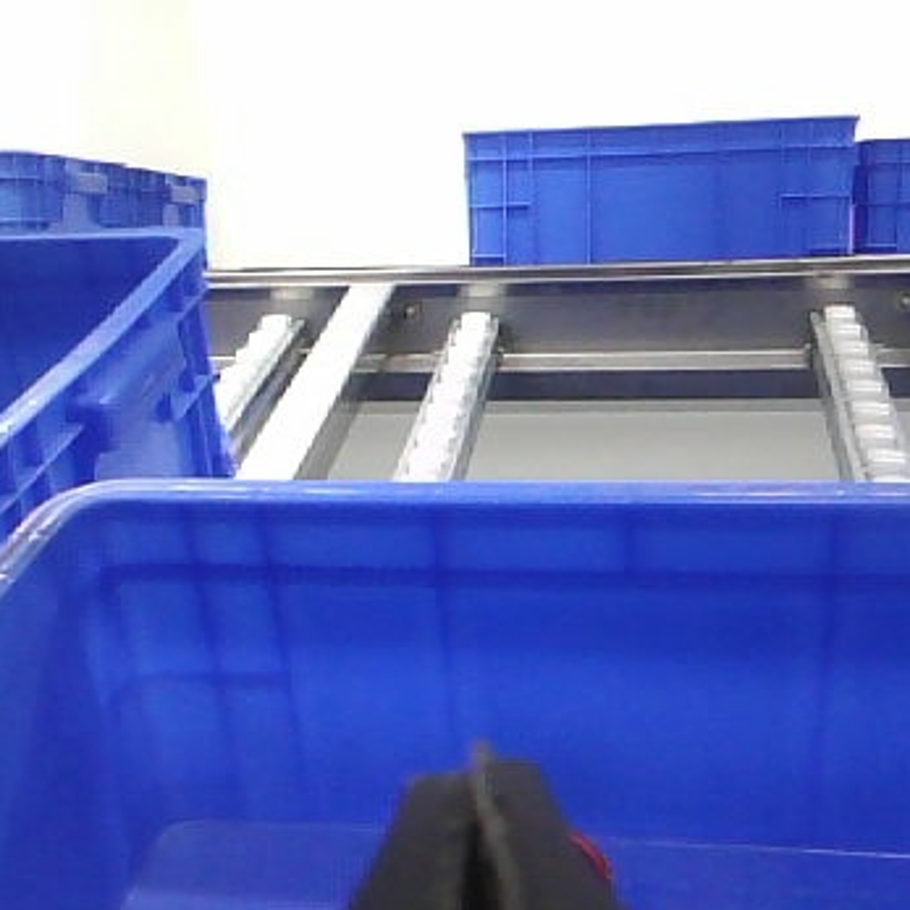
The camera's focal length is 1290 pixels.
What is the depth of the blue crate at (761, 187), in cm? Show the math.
Real size ≈ 41.8 cm
Edge pixels: (471, 200), (851, 185)
Size in the image = √((851 − 471)² + (200 − 185)²) = 380 px
Distance from the camera = focal length × real size ÷ size in the image = 1290 × 41.8 ÷ 380 = 141.9 cm
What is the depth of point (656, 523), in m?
0.45
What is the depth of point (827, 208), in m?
1.43
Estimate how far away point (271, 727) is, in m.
0.52
